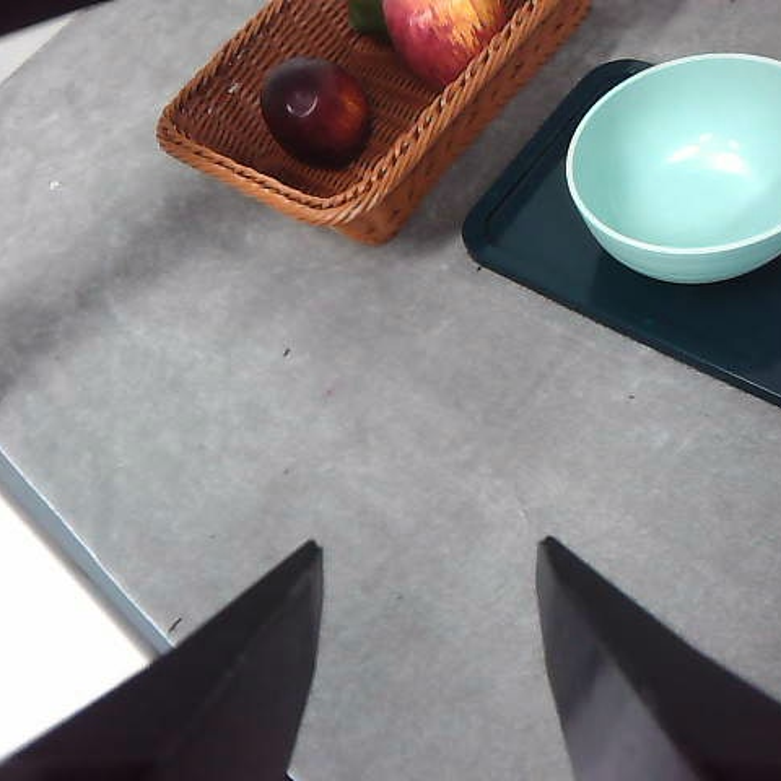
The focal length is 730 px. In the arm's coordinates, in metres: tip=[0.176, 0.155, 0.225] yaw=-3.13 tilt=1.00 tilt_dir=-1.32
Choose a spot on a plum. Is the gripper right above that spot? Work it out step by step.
Plum: at (316, 109)
Where the gripper would land: (603, 743)
Error right in the image ≈ -0.118 m
Error up in the image ≈ 0.342 m
Image right, in the arm's axes = (cos(yaw), sin(yaw)) = (cos(-3.13), sin(-3.13)) = (-1.000, -0.012)
Image up, in the arm's axes = (-sin(yaw), cos(yaw)) = (0.012, -1.000)
Move = error right × image right + error up × image up = -0.118 × (-1.000, -0.012) + 0.342 × (0.012, -1.000) = (0.122, -0.341) m
New position = tip + move = (0.176, 0.155) + (0.122, -0.341) = (0.298, -0.186) m
Distance to move = √(0.122² + (-0.341)²) = 0.362 m
Lined up (within 0.02 m)? 0.362 ≥ 0.02, so no
